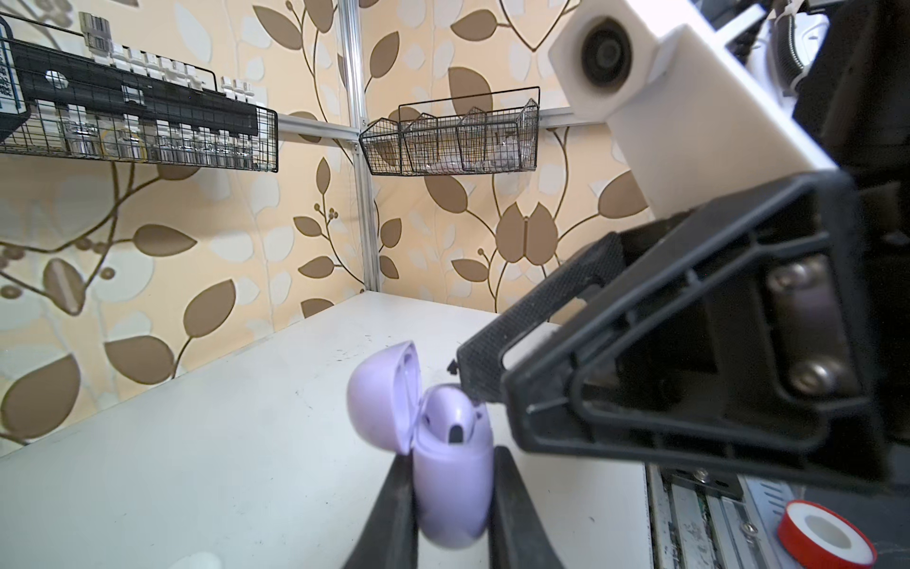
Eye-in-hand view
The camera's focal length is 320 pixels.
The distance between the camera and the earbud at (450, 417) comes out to eight centimetres.
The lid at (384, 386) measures two centimetres across.
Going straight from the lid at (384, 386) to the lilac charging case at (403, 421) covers one centimetre.
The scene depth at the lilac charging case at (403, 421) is eight centimetres.
